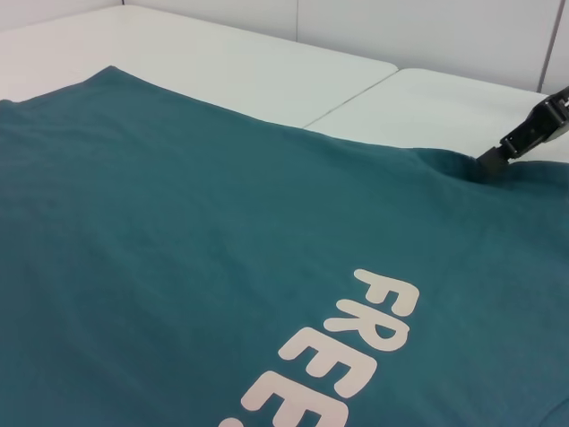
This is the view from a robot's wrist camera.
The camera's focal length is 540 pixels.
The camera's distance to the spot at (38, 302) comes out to 34.9 centimeters.
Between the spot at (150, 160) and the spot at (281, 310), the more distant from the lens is the spot at (150, 160).
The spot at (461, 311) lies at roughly 35.5 centimeters from the camera.
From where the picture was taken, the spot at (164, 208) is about 44.5 centimeters away.
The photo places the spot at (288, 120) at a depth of 61.1 centimeters.
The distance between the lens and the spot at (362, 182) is 49.0 centimeters.
